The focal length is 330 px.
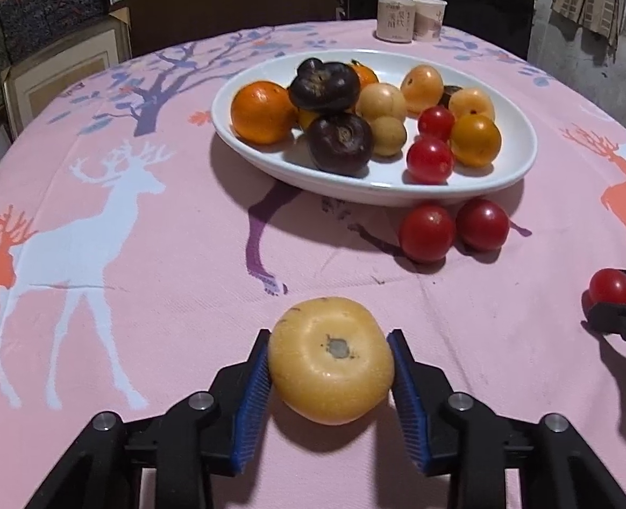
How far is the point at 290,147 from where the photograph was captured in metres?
0.227

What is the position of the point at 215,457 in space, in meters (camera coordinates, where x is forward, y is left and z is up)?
(0.063, 0.023, -0.046)

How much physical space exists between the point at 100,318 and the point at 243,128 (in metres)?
0.148

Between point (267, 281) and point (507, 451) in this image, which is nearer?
point (507, 451)

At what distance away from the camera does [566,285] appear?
155mm

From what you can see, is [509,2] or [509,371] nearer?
[509,371]

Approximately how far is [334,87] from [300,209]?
2.97 inches

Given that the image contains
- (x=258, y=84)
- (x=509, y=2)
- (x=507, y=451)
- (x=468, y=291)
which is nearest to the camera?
(x=507, y=451)

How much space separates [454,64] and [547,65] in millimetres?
1470

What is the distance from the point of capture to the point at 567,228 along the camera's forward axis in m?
0.185

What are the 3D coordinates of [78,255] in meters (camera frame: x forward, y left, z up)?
(0.174, 0.151, 0.000)

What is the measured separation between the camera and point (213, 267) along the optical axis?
0.561ft

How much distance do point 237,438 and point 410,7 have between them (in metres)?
0.608

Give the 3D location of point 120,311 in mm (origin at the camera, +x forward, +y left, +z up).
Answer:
(151, 101, -29)

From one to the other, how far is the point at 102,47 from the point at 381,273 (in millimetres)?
1378

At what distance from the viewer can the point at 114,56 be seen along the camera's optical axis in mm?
934

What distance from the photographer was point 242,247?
18.0 cm

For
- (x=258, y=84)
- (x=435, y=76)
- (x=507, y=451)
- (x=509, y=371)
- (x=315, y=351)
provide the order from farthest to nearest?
(x=435, y=76) > (x=258, y=84) > (x=509, y=371) > (x=315, y=351) > (x=507, y=451)

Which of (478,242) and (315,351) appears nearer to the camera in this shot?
(315,351)

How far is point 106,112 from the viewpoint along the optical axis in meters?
0.322

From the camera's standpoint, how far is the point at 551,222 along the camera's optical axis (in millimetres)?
190

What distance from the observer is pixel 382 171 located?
207mm

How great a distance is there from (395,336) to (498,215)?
100 millimetres
